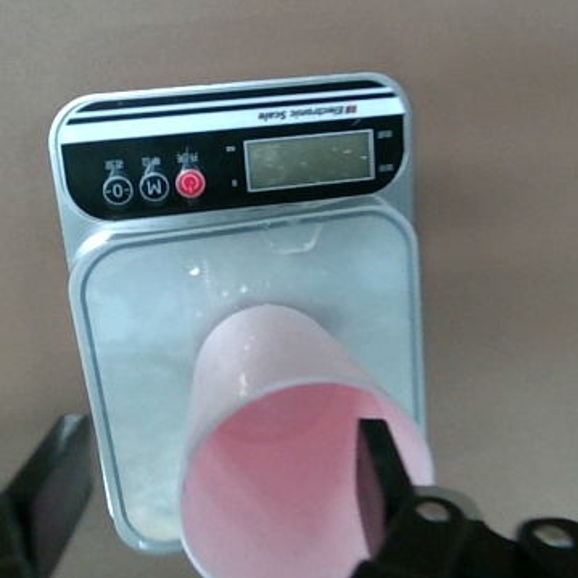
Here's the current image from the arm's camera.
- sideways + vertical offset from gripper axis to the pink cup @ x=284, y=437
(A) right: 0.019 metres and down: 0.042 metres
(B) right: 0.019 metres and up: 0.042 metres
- (A) right: 0.019 metres and down: 0.042 metres
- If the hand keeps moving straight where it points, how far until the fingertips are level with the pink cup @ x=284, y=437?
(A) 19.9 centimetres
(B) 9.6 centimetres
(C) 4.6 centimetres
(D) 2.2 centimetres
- (B) 9.6 centimetres
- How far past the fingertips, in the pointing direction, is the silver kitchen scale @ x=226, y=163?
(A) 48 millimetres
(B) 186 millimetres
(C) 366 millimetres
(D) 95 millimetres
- (D) 95 millimetres
